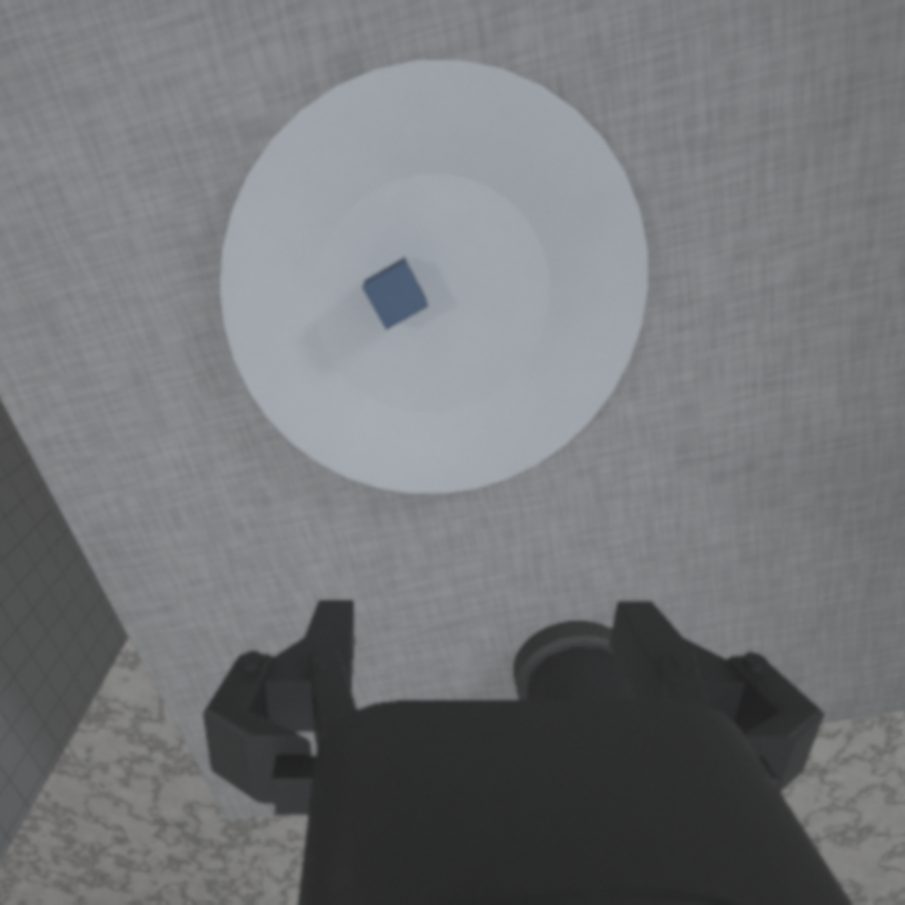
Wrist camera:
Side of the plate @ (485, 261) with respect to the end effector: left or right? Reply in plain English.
I'm going with right.
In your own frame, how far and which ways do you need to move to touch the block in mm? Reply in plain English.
Should be 19 mm left, 45 mm up and 215 mm forward.
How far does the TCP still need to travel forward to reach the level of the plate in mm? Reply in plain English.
Around 240 mm to go.
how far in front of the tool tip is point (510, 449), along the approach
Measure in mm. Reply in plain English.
232 mm from the fingertips.
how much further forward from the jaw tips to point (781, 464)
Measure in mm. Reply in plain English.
About 242 mm, forward only.
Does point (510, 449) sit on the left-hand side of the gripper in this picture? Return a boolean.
False
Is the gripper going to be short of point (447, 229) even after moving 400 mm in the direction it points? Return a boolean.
False
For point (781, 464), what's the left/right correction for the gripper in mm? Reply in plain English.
That's 232 mm right.
